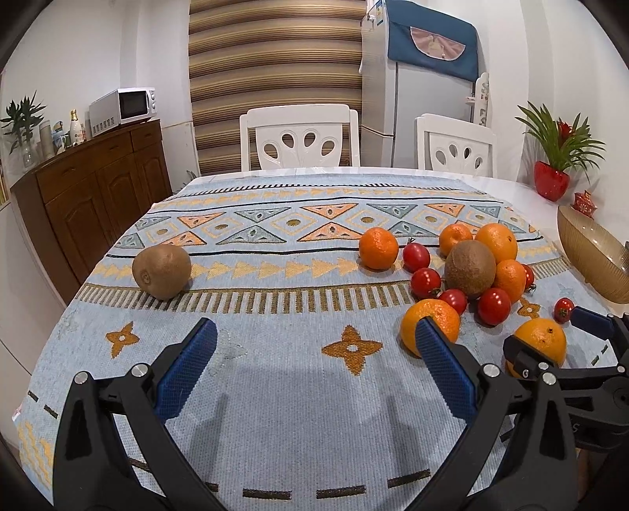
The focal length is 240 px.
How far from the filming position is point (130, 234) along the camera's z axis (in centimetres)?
29.7

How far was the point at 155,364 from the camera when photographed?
0.220 feet

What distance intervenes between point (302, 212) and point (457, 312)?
0.243 m

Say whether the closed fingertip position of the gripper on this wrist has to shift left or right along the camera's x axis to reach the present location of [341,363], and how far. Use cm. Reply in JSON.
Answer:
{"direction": "right", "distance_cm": 1.9}

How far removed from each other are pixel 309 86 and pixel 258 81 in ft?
1.226

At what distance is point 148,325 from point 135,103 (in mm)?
1670

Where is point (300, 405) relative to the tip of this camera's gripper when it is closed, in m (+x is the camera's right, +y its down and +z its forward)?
(-0.008, 0.061, 0.000)

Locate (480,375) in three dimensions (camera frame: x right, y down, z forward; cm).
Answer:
(5.7, 4.2, 6.1)

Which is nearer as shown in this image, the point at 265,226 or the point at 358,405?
the point at 358,405

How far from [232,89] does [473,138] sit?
158.2 centimetres

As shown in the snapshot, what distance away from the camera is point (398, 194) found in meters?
0.392

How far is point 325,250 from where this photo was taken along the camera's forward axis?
0.881 feet

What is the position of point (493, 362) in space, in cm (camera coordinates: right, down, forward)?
(14.3, 8.8, 13.9)

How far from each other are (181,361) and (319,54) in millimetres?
1907

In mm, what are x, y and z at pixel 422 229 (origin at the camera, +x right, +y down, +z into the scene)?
(146, -30, 305)

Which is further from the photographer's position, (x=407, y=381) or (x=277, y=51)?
(x=277, y=51)

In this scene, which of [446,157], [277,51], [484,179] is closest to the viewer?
[484,179]

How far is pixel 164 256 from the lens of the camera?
0.184 m

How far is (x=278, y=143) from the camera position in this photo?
685mm

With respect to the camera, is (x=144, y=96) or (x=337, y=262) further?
(x=144, y=96)

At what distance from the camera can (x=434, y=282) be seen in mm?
191

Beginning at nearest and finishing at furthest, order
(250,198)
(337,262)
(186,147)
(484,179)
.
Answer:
(337,262) < (250,198) < (484,179) < (186,147)

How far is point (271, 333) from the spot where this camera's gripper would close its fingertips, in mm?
64

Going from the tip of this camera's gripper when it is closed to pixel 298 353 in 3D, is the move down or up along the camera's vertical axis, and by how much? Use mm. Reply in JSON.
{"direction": "down", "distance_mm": 38}

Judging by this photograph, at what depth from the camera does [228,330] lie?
0.178 m

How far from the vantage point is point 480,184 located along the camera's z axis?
21.33 inches

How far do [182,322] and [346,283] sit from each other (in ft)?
0.501
